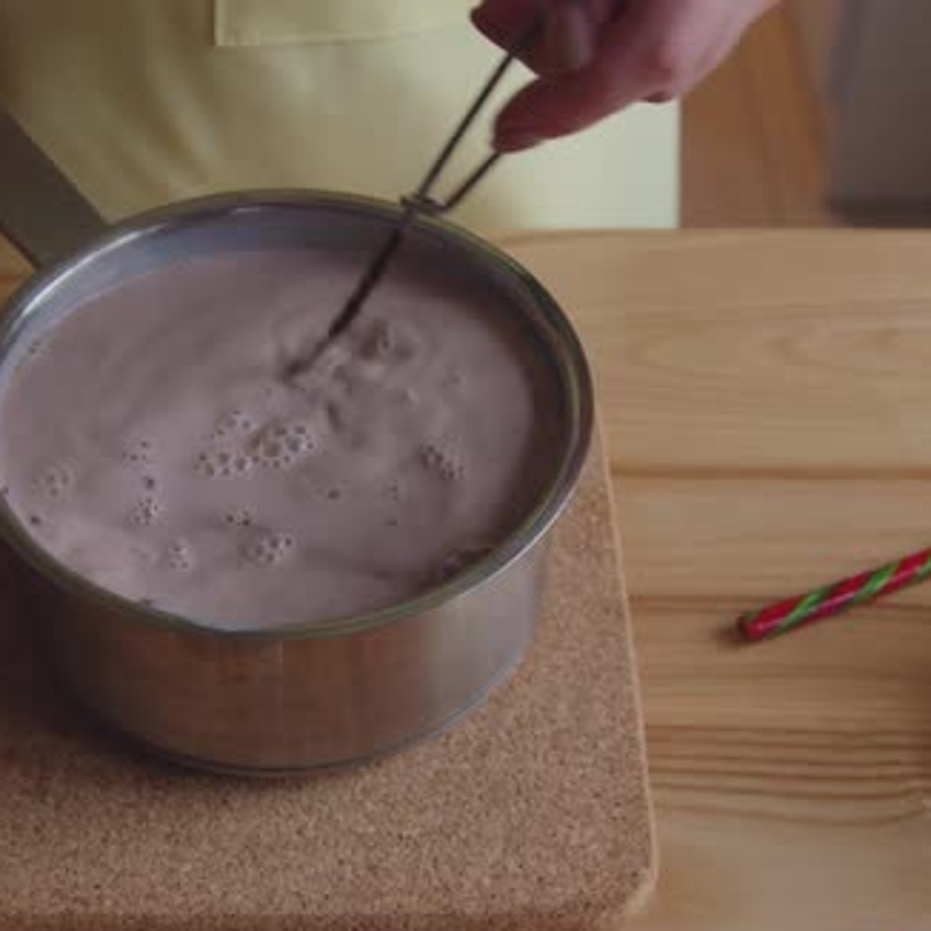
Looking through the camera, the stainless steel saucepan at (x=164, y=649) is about 27.6 inches away.
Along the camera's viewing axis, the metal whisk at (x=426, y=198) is 30.7 inches out.
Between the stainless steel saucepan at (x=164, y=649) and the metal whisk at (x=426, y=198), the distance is 6.4 inches.
